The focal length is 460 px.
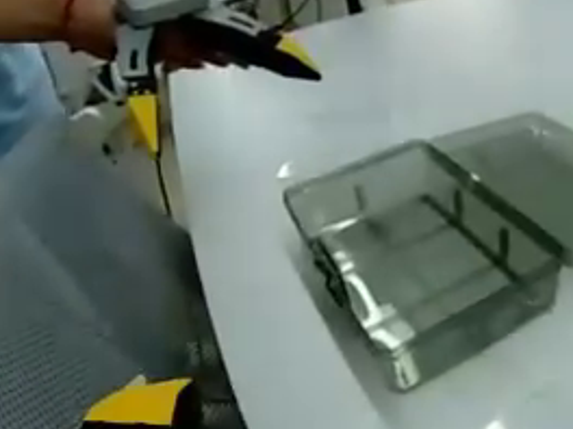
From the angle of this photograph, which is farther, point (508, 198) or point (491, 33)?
point (491, 33)

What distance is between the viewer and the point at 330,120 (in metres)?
0.508

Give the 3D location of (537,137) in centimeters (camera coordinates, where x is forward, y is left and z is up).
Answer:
(33.4, -20.4, 6.4)

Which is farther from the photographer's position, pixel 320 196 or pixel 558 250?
pixel 320 196

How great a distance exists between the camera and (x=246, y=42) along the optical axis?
376mm

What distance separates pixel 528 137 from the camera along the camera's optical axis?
0.337 m

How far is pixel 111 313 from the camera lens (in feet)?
0.985

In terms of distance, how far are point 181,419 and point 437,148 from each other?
28.3cm

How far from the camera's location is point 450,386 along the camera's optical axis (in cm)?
22.0

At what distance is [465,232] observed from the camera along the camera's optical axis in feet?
0.996

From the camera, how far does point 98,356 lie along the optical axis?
26.8 centimetres

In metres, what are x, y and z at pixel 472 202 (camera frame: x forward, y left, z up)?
(0.290, -0.124, 0.008)

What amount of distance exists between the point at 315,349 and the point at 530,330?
0.127 meters

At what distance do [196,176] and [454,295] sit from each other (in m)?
0.312

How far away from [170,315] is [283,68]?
0.220m

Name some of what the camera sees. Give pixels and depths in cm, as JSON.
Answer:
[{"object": "box", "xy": [417, 254], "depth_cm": 30.4}]

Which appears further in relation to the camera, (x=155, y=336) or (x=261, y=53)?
(x=261, y=53)

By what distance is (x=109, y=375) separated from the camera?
10.38 inches
